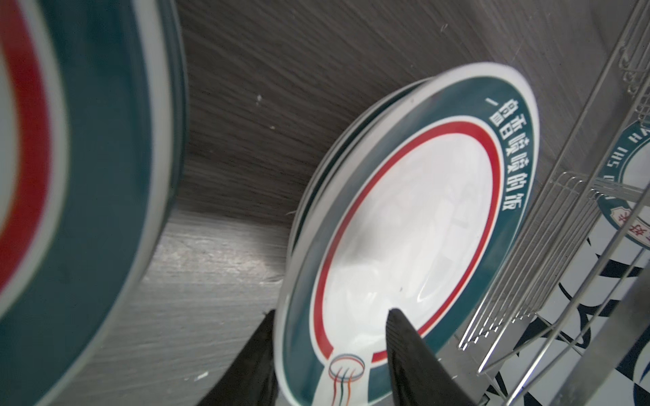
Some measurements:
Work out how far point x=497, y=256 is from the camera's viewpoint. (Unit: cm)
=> About 18.2 cm.
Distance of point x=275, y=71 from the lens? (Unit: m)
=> About 0.097 m.
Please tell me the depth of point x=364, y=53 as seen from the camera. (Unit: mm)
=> About 113 mm.
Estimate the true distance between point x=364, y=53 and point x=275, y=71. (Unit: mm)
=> About 46 mm.
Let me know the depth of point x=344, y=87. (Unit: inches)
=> About 4.5 in.
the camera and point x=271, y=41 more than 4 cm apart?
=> Yes.
